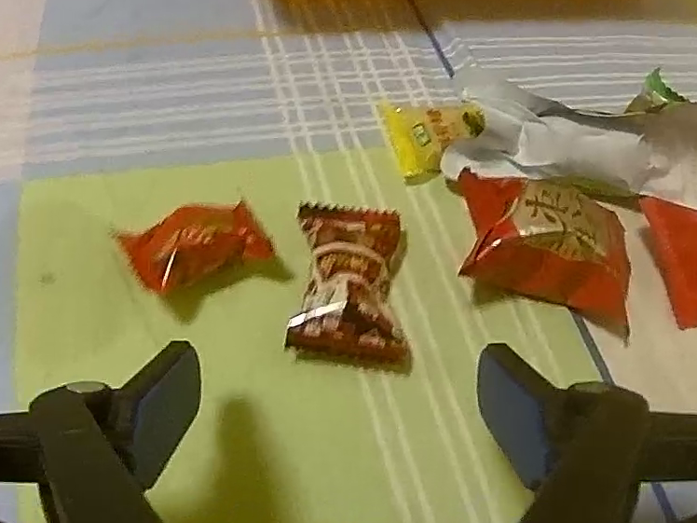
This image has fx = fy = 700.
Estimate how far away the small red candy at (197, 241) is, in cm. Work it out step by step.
Real span ~ 4.0 cm
Edge pixels: (130, 265), (256, 222)
Span in pixels = sqrt((256 - 130)**2 + (265 - 222)**2) = 133 px
Distance = focal length * real span / span in pixels = 700 * 4.0 / 133 = 21.1 cm
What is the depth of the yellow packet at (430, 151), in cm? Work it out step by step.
Real span ~ 2.8 cm
Edge pixels: (430, 179), (431, 105)
Span in pixels = sqrt((431 - 430)**2 + (179 - 105)**2) = 74 px
Distance = focal length * real span / span in pixels = 700 * 2.8 / 74 = 26.5 cm
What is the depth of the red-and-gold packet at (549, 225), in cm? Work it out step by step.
Real span ~ 3.8 cm
Edge pixels: (528, 299), (562, 183)
Span in pixels = sqrt((562 - 528)**2 + (299 - 183)**2) = 121 px
Distance = focal length * real span / span in pixels = 700 * 3.8 / 121 = 22.0 cm
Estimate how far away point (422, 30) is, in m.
0.314
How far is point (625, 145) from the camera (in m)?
0.238
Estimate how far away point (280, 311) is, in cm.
20.5
